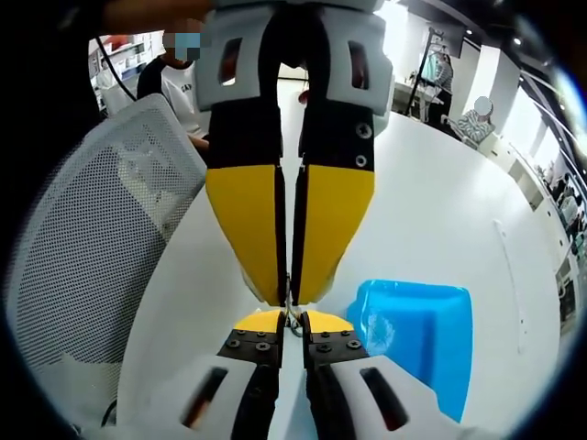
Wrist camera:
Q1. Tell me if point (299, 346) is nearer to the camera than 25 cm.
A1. Yep

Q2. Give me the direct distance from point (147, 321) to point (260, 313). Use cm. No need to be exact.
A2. Approximately 15 cm

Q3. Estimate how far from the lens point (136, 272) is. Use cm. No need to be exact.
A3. Approximately 17 cm

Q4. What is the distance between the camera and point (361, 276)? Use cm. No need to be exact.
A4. Approximately 19 cm

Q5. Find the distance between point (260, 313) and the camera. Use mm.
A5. Approximately 101 mm

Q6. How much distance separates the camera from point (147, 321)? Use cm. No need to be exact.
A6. Approximately 14 cm

